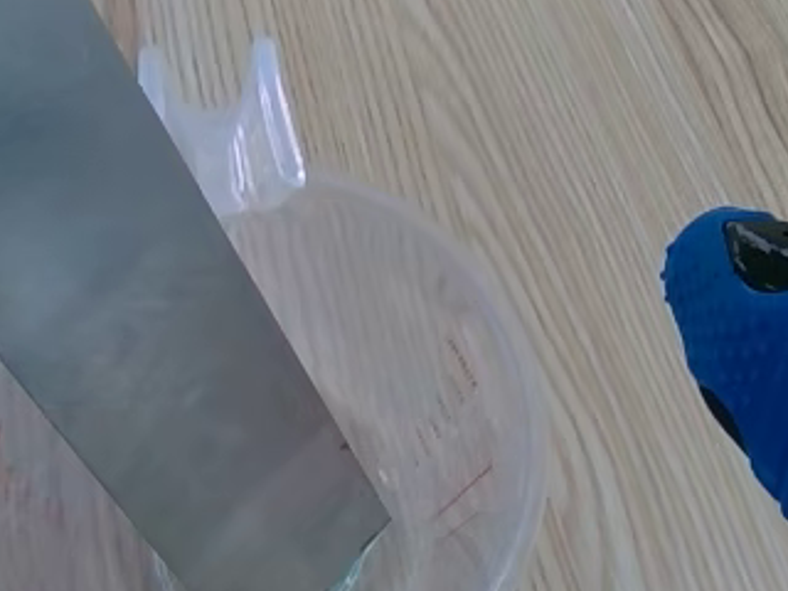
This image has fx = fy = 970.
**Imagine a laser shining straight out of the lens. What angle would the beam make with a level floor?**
66 degrees

